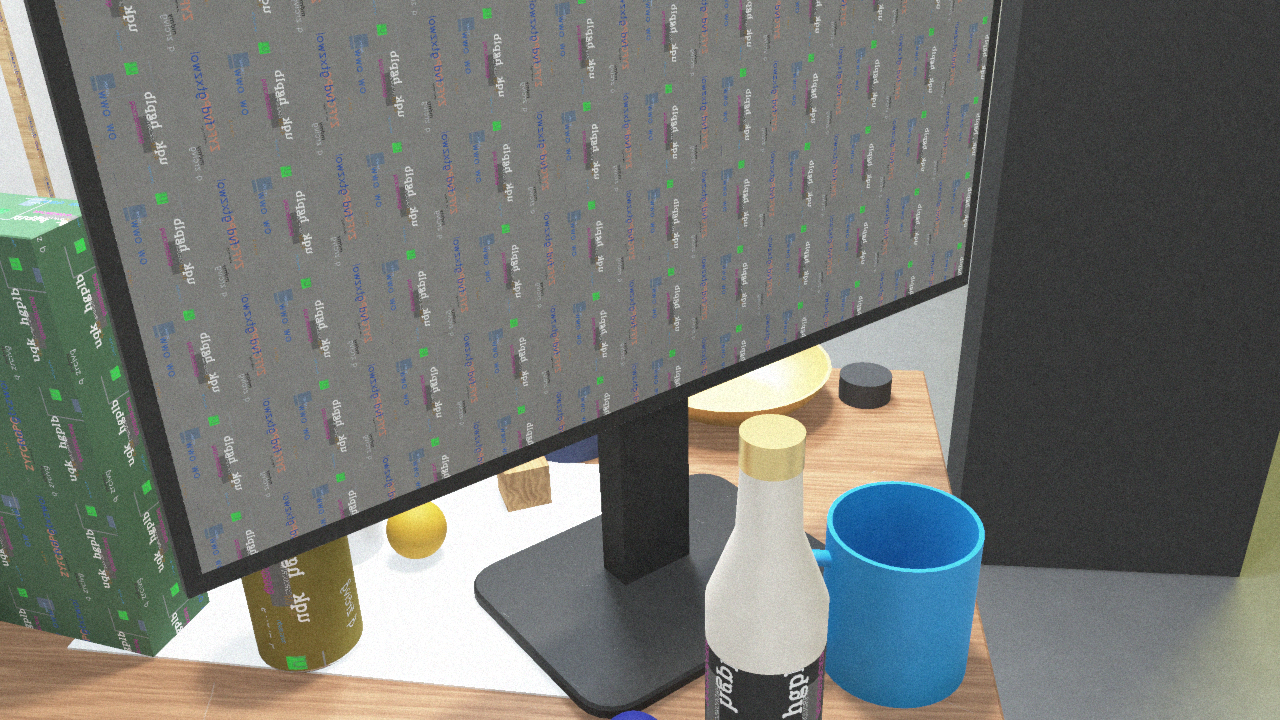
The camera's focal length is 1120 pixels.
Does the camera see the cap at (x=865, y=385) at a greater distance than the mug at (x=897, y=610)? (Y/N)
Y
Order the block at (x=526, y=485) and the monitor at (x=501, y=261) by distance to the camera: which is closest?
monitor
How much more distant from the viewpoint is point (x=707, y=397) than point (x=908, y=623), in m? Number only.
0.357
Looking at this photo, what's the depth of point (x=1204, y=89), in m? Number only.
1.626
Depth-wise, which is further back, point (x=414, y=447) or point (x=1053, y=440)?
point (x=1053, y=440)
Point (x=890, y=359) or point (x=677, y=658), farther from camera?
point (x=890, y=359)
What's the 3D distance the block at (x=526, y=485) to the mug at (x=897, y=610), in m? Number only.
0.316
